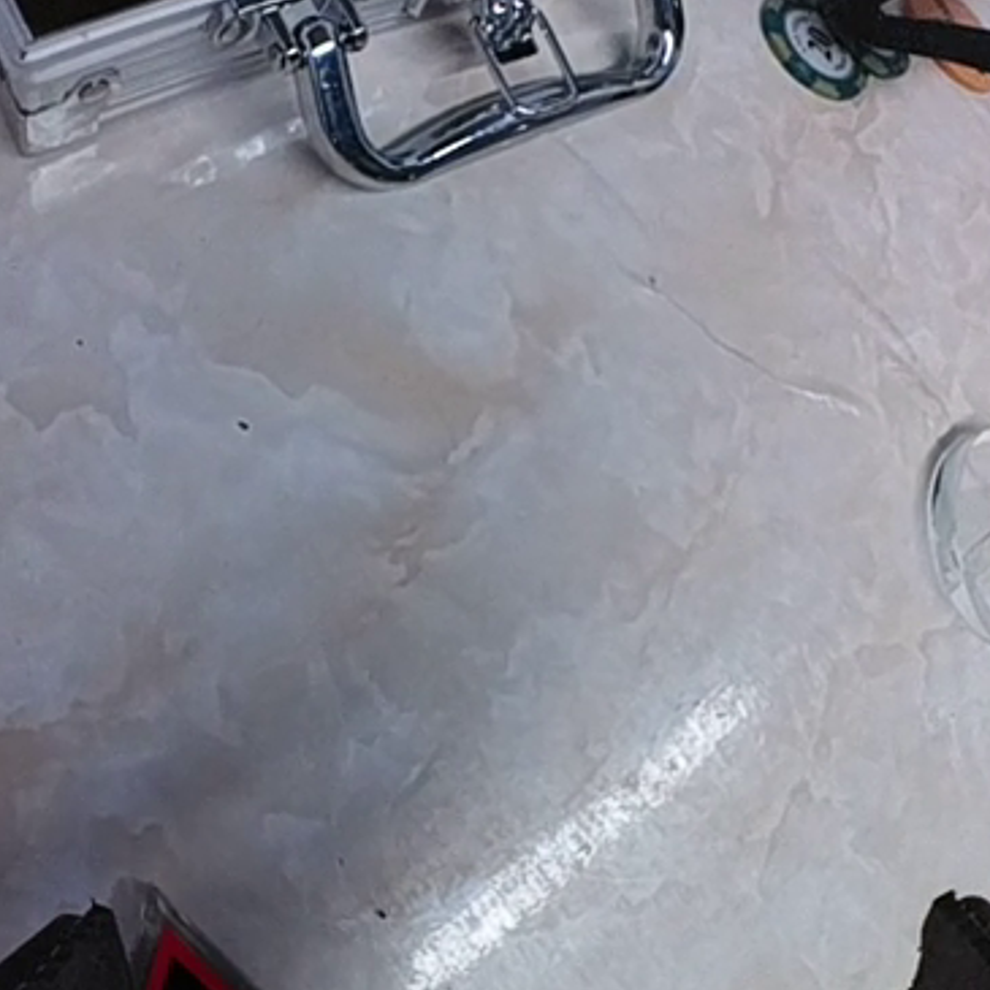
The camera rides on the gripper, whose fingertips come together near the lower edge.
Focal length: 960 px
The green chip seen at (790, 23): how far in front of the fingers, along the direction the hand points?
23.2 cm.
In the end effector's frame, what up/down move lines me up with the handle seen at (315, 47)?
Up 9.1 cm.
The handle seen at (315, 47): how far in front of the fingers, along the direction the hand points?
12.1 cm.
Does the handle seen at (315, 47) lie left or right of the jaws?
Left.
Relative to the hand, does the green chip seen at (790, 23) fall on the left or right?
Right.
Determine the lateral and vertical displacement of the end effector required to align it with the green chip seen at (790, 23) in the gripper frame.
Right 8.6 cm, then up 10.3 cm.
